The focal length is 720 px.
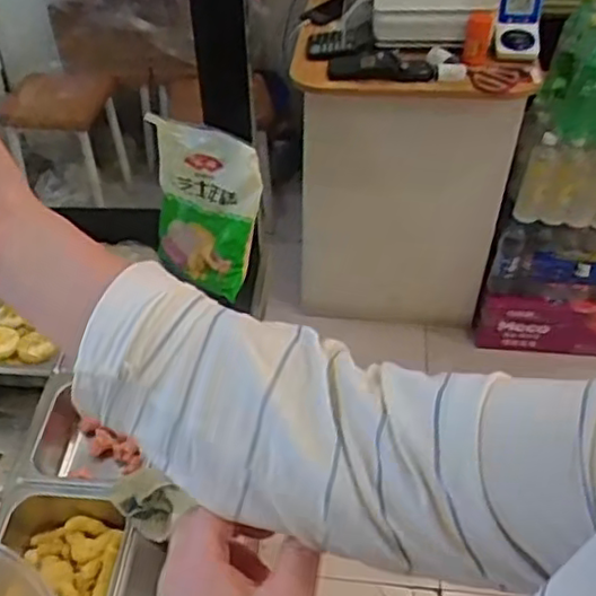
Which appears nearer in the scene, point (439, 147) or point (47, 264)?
point (47, 264)

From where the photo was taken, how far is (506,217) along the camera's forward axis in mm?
1730

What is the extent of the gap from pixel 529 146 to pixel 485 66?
0.661ft

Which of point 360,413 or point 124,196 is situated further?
point 124,196

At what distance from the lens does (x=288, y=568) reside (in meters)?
0.331

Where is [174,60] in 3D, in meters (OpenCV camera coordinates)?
(-0.383, -0.726, 2.274)

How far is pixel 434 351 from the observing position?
1988 mm

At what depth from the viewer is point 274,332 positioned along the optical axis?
0.383 meters

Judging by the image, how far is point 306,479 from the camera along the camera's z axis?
32.8 cm

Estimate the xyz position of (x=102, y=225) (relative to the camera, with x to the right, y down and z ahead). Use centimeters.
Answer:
(-29.4, -10.9, 107.7)

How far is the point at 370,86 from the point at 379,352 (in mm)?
741

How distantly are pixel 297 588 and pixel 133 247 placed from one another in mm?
826

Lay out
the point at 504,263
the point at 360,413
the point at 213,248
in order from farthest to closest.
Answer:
the point at 504,263
the point at 213,248
the point at 360,413

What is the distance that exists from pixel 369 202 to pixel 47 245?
4.691ft

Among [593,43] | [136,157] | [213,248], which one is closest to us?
[213,248]

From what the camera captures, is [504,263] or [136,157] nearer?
[504,263]

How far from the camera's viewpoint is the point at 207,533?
1.145ft

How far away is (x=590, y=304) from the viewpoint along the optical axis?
183.6 centimetres

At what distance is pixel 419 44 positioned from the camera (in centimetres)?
153.1

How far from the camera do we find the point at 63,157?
235.2 cm

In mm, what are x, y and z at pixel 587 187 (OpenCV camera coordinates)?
(620, -232, 1649)

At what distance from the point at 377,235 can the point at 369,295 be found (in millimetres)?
216

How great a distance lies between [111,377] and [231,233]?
64.0cm
